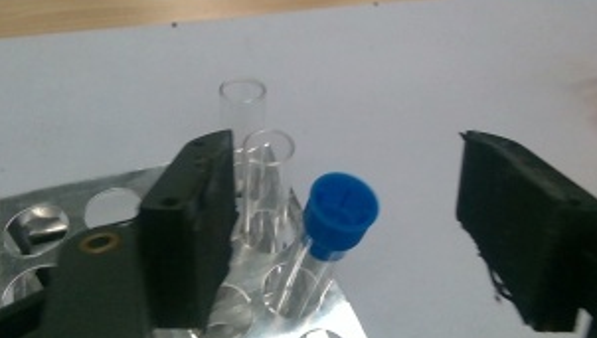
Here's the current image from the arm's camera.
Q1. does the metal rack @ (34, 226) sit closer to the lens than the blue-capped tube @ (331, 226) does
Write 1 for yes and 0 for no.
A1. 0

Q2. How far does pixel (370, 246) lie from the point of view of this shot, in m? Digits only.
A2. 0.236

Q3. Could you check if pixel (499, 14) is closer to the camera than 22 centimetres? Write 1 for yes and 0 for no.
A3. 0

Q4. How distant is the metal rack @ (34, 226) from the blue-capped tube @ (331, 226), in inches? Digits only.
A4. 4.0

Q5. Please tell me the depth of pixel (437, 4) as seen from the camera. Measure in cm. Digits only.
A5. 44.2

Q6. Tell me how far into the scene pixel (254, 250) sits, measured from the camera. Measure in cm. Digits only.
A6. 14.4

